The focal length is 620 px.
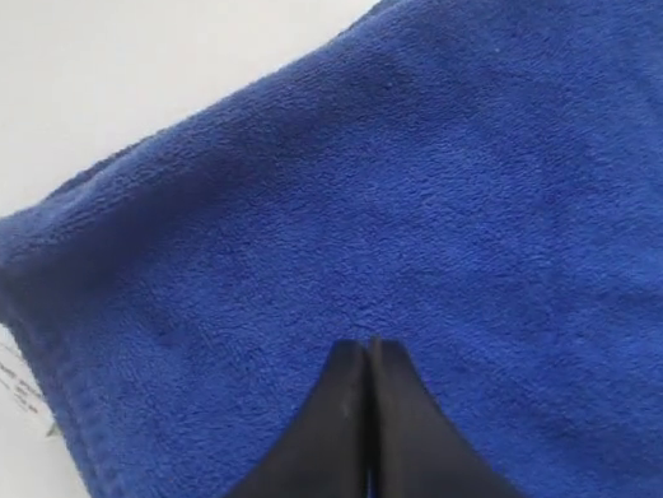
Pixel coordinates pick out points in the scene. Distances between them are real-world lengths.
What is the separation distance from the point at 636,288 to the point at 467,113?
71mm

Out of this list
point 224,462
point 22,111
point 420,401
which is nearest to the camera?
point 420,401

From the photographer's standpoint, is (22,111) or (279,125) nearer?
(279,125)

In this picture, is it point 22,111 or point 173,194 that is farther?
point 22,111

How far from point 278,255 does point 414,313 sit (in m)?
0.043

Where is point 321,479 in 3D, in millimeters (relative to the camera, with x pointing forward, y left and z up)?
(74, 1, -26)

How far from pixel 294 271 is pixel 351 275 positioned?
17mm

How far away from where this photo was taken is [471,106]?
0.628ft

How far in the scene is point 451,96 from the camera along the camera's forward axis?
191 mm

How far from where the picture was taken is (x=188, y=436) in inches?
6.57

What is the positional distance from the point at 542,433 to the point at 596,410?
0.60 inches

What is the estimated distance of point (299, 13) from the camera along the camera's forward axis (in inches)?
8.82

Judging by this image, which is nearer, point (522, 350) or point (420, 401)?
point (420, 401)

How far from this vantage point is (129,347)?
176mm

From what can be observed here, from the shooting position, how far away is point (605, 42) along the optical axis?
19.4 cm

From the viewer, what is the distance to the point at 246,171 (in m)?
0.185

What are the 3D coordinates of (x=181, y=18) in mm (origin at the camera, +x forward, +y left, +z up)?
(227, 54, 84)

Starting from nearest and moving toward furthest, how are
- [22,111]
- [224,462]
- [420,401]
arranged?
[420,401], [224,462], [22,111]

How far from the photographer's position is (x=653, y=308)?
0.567 ft

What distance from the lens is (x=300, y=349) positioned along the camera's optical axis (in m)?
0.176

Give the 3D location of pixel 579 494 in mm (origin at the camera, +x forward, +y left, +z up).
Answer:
(159, -62, -61)

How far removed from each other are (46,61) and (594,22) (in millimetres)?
188

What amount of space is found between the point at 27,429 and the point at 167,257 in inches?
2.67
